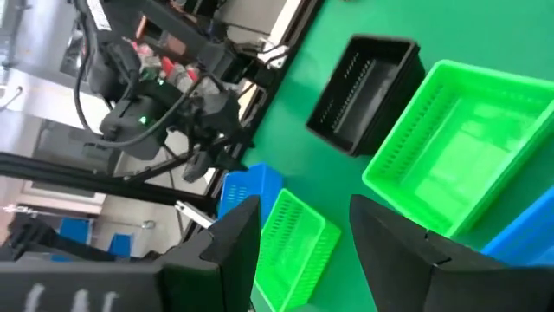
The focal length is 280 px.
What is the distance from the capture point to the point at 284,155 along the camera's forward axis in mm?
566

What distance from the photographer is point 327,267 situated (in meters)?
0.41

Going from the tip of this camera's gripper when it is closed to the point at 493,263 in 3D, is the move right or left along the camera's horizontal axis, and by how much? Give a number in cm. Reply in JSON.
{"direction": "right", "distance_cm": 3.4}

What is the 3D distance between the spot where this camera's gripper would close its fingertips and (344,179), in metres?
0.33

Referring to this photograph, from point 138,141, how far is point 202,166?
0.309 feet

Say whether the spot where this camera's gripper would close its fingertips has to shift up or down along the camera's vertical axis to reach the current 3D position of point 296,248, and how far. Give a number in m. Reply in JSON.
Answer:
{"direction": "down", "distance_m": 0.129}

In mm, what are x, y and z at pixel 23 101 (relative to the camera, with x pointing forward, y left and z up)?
(4178, 3814, 844)

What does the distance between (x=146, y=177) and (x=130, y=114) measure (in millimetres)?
291

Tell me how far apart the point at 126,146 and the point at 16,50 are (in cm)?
518.1

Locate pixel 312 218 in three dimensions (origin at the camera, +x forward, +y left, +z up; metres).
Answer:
(0.452, -0.054, -0.097)

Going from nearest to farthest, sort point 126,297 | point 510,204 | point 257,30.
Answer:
point 126,297, point 510,204, point 257,30

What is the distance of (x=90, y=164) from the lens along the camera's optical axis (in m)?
4.92

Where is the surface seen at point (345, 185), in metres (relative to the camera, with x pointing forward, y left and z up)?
(0.425, -0.101, -0.040)

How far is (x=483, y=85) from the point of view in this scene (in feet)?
0.87

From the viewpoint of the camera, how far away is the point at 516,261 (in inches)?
8.89

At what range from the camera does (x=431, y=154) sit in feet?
1.07

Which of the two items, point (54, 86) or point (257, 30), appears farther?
point (54, 86)

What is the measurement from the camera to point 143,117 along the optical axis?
0.37 meters

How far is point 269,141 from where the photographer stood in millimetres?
621

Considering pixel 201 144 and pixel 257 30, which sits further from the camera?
pixel 257 30

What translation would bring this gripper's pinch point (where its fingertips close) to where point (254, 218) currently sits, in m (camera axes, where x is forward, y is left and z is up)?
(-0.023, 0.018, 0.000)

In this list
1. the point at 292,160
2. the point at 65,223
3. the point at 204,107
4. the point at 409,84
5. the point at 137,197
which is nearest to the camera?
the point at 409,84

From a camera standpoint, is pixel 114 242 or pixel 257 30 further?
pixel 114 242

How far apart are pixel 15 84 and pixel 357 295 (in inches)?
217.99

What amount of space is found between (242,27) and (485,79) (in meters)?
3.29

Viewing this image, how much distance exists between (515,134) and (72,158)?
5.91 metres

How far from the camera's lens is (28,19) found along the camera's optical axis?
12.495 ft
